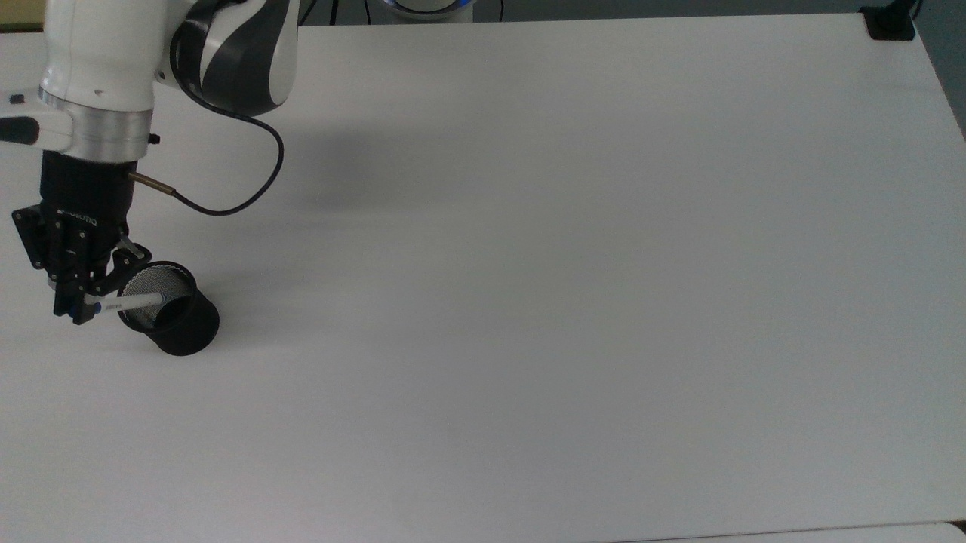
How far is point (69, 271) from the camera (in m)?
0.653
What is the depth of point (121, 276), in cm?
62.5
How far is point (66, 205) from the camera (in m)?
0.582
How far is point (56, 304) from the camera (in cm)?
65.3
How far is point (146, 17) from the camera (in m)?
0.538
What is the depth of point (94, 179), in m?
0.579
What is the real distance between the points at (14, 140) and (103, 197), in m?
0.078
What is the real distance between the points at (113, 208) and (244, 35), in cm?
19.5
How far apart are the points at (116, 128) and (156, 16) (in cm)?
9.8
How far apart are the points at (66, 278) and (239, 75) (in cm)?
26.5
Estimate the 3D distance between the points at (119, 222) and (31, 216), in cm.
9.4
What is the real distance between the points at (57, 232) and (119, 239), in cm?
5.5
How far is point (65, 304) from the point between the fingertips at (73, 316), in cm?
1.5
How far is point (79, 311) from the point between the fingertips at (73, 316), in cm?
2.4
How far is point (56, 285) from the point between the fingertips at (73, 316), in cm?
3.9
